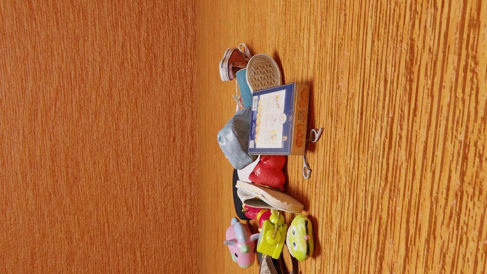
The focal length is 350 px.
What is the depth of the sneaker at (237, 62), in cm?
111.2
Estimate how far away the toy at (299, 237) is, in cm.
72.3
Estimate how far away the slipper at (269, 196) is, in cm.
83.0
